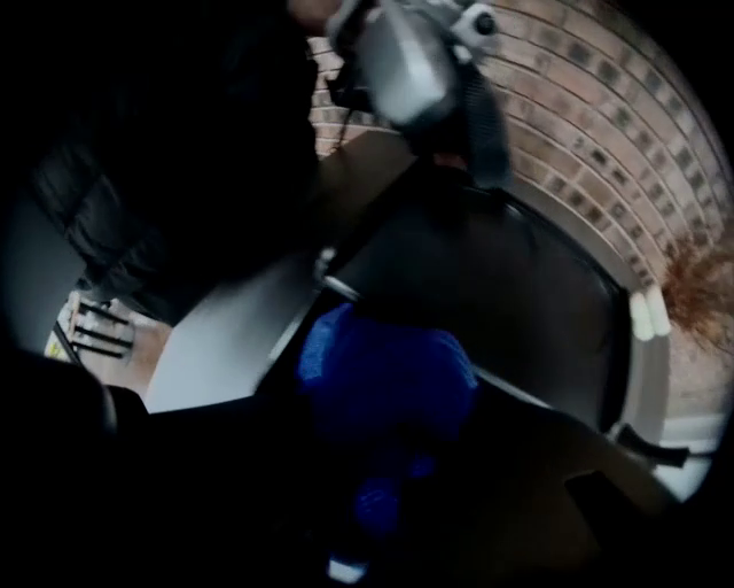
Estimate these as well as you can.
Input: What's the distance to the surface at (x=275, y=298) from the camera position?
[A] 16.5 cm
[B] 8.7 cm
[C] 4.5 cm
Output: A
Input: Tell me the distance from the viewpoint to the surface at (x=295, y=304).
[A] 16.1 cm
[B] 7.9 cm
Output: A
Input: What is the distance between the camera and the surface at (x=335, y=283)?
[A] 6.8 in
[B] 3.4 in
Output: B
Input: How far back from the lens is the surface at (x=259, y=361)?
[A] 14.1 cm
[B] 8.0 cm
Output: A
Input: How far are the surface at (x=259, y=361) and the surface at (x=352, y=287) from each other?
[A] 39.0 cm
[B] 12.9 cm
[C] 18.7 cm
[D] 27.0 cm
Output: B
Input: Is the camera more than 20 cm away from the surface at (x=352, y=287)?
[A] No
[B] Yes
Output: A
